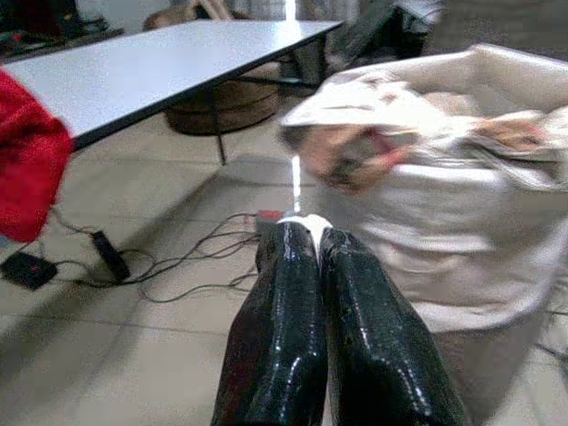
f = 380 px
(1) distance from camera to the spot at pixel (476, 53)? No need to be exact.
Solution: 0.56 m
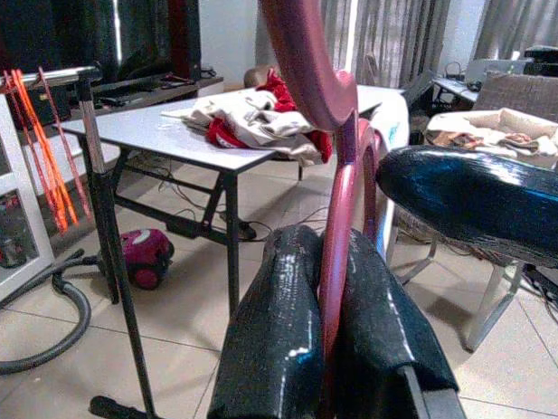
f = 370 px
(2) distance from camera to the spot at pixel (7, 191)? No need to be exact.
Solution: 1.15 m
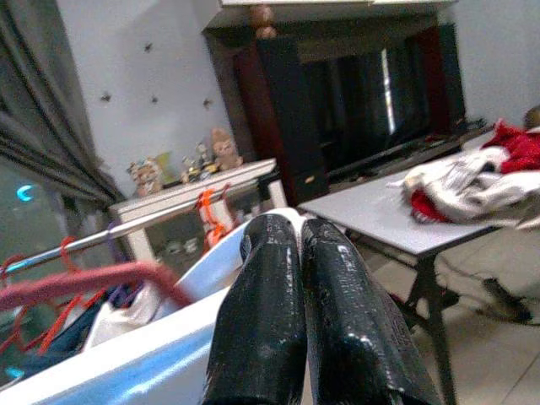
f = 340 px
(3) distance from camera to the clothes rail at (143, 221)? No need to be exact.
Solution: 0.59 m
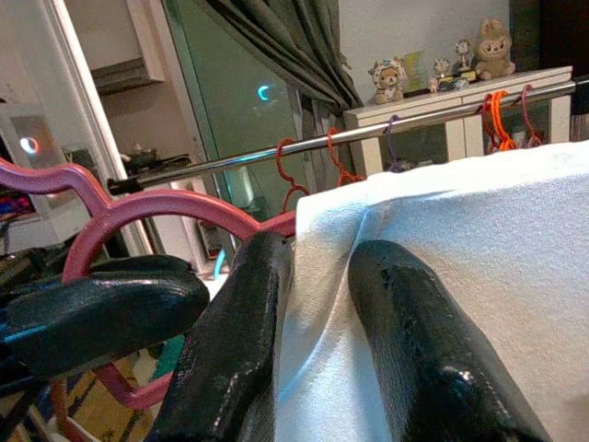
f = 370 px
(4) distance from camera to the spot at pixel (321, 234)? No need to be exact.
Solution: 0.10 m
